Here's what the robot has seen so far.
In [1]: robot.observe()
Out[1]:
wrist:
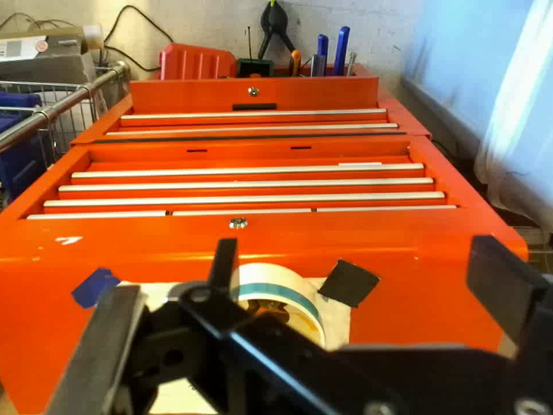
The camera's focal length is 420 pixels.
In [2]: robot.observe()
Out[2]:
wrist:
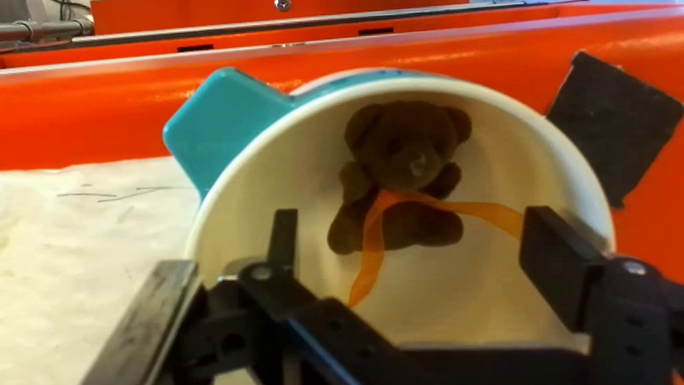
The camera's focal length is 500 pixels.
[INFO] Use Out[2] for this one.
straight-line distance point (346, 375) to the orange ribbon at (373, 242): 0.096m
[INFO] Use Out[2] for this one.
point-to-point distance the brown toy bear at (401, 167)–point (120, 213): 0.110m
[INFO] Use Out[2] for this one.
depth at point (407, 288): 0.202m
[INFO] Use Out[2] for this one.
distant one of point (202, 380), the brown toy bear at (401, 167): The brown toy bear at (401, 167)
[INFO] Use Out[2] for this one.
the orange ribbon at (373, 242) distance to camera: 0.176m
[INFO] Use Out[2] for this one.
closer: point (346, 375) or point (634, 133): Point (346, 375)
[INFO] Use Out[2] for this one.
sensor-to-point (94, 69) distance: 0.191m
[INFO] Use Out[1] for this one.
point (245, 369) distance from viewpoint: 0.092m
